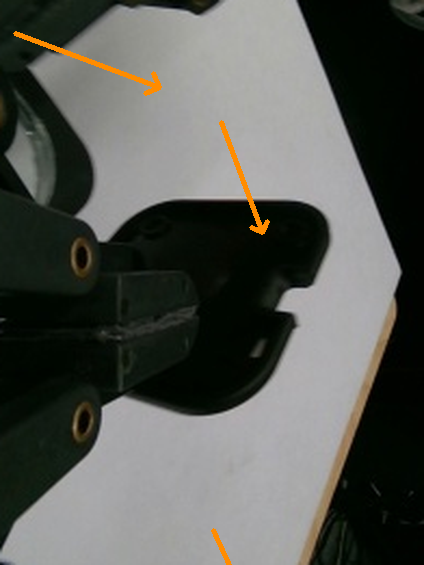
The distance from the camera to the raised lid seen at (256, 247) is 5 inches.
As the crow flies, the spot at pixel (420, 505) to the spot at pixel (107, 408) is 73 inches.
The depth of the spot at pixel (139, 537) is 11 inches.
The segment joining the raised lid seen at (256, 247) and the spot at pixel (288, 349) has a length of 11 inches.
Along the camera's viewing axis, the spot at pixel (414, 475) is 65 inches out.
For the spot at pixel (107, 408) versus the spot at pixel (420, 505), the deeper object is the spot at pixel (420, 505).
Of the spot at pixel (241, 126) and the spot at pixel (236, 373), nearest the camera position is the spot at pixel (236, 373).
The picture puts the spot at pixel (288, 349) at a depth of 16 inches.
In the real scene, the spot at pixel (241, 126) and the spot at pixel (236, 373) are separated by 12 inches, point to point.
